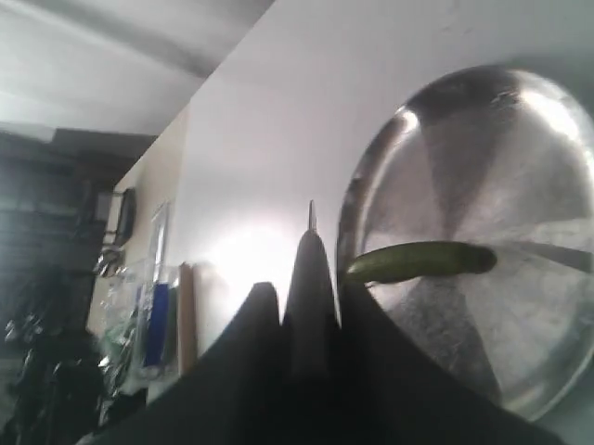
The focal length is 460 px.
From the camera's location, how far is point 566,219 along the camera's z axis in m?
0.276

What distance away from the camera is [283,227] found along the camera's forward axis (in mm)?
607

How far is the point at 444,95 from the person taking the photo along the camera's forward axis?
37.5 centimetres

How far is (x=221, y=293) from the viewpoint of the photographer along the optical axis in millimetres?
745

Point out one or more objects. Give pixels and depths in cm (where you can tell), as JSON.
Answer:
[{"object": "vegetable", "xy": [422, 260], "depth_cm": 33.6}, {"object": "knife", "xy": [311, 251]}]

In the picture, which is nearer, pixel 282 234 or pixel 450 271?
pixel 450 271

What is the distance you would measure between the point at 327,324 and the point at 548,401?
23.0cm

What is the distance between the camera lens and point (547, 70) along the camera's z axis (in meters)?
0.313

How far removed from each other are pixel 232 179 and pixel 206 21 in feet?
1.590

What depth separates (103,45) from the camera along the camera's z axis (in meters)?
1.301

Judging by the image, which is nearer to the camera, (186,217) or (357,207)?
(357,207)

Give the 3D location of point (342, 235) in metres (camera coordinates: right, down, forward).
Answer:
(0.047, 0.034, 0.453)

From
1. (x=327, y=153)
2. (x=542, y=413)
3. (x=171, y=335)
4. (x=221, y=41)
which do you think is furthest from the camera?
(x=221, y=41)

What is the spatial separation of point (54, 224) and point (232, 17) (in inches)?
76.17

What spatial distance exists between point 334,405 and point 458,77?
333 millimetres

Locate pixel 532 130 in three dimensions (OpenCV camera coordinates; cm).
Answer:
(15.7, -4.8, 30.7)

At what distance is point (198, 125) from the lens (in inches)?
42.56

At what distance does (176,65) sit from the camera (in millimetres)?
1322
